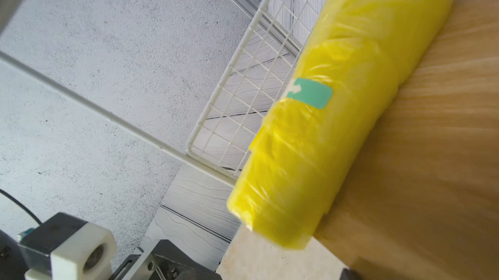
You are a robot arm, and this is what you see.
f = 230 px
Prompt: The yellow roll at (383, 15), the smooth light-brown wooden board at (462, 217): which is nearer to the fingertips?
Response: smooth light-brown wooden board

